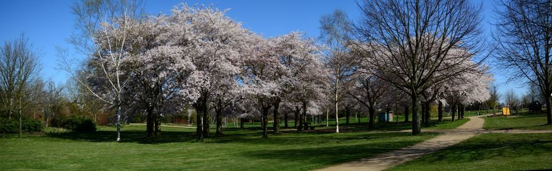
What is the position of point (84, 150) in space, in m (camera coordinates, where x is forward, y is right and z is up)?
(21.22, -10.48, -3.57)

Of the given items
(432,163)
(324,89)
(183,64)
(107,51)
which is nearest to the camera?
(432,163)

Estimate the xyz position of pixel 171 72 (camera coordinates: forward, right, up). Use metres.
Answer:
(26.91, -7.28, 0.94)

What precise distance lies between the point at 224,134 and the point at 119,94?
12.6 m

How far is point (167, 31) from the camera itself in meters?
30.3

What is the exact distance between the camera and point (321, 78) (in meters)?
35.6

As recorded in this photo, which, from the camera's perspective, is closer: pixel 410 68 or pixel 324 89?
pixel 410 68

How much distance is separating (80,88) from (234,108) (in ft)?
111

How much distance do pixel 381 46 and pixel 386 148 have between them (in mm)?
13638

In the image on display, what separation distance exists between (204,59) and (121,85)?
8030mm

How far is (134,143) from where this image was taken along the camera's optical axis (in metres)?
27.6

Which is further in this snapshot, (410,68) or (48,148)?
(410,68)

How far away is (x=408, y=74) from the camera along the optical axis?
25.3 meters

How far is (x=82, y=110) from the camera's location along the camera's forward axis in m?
57.0

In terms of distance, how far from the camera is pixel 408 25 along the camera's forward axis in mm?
24703

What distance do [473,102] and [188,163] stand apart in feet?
132

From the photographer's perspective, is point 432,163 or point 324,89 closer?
point 432,163

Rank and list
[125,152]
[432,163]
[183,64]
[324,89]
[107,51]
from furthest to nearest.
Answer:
1. [324,89]
2. [107,51]
3. [183,64]
4. [125,152]
5. [432,163]

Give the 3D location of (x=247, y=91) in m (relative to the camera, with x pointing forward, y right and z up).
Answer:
(27.88, -2.06, -0.44)

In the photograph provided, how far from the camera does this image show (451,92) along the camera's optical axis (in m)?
37.8

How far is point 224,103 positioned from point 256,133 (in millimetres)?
8406

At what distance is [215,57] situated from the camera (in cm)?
2745

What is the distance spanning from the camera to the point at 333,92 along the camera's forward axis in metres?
39.0
